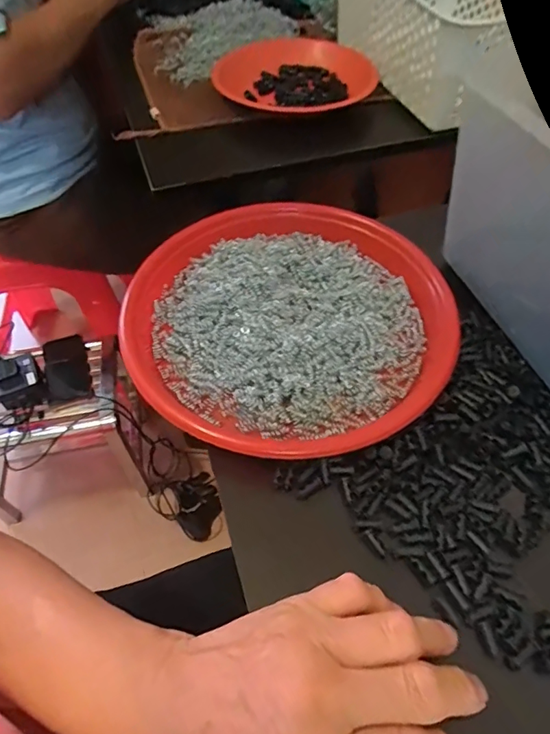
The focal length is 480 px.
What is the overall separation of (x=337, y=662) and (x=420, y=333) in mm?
238

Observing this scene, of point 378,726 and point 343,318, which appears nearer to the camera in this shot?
point 378,726

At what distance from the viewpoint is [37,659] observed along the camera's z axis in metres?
0.220

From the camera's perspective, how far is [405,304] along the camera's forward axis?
0.383 metres

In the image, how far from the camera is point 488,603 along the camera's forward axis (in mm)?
254

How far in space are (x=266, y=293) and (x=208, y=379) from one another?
0.085 metres

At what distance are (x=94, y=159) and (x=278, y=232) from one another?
22.71 inches

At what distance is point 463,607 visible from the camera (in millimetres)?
253

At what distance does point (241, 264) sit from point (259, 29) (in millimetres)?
490

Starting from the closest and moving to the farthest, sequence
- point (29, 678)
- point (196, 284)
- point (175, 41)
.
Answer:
point (29, 678) < point (196, 284) < point (175, 41)

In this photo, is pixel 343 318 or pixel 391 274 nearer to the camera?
pixel 343 318

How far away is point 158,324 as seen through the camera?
1.213 ft

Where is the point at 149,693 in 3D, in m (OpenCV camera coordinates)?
(-0.053, 0.138, 0.203)

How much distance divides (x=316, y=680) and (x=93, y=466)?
0.989 metres

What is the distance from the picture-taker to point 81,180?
787mm

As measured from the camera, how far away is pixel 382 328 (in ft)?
1.181

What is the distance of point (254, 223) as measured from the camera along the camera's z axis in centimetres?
42.3

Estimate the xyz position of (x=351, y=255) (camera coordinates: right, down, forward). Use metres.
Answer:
(0.065, -0.095, 0.410)

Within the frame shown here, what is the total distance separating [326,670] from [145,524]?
97.7 centimetres

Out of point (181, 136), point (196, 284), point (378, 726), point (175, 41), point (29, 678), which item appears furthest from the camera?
point (175, 41)

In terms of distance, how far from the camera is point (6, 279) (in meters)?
0.869

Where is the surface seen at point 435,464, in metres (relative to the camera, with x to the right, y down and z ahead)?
(0.099, 0.060, 0.298)

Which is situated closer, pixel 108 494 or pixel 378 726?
pixel 378 726
